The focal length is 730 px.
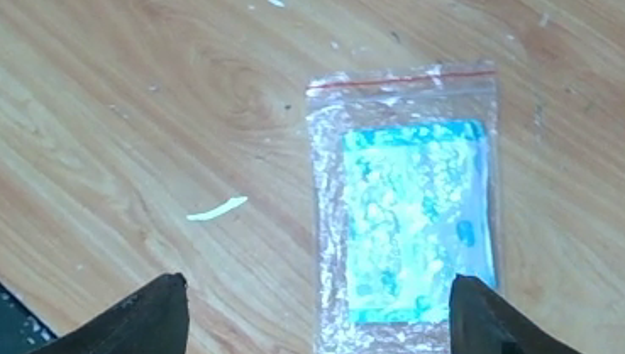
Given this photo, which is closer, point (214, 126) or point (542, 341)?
point (542, 341)

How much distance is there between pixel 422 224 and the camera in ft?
1.072

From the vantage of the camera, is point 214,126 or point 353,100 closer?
point 353,100

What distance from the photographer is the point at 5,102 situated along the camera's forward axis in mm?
414

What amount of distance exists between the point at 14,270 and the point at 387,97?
22.7cm

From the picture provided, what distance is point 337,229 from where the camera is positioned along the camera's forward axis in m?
0.343

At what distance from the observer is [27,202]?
15.95 inches

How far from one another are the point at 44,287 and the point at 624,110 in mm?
305

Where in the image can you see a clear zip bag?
[407,209]

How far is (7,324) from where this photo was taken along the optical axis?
405 mm

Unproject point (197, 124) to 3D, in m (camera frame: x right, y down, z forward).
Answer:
(-0.058, -0.026, 0.373)

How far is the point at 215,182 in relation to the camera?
1.207 ft

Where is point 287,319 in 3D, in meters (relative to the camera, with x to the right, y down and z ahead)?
(-0.012, 0.069, 0.352)

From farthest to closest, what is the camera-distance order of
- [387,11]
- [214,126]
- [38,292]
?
[38,292], [214,126], [387,11]

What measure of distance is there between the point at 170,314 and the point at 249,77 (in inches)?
9.63

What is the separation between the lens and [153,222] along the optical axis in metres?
0.378

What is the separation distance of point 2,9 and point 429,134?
25.5 cm

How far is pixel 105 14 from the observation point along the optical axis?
39.5 cm
